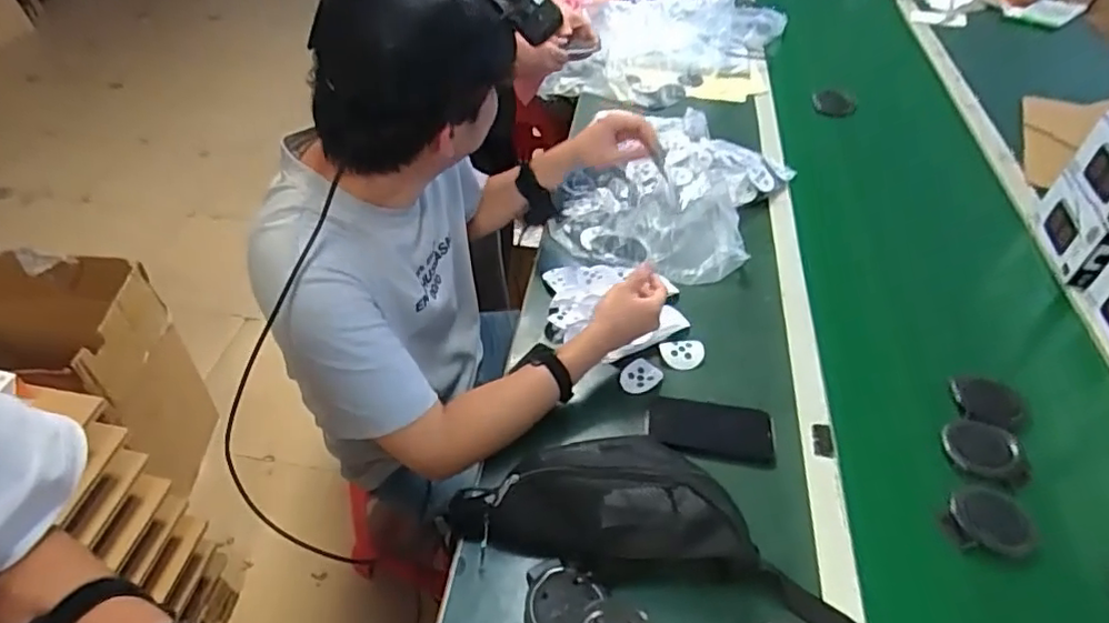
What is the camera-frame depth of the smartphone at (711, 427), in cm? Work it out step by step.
Edge pixels: (647, 421), (773, 439)
Physical span parallel to the image plane ≈ 16.6 cm
Apparent span = √((773 - 647)² + (439 - 421)²) = 127 px
Focal length ≈ 660 px
Distance from the camera = focal length · physical span / apparent span = 660 · 16.6 / 127 = 86.3 cm
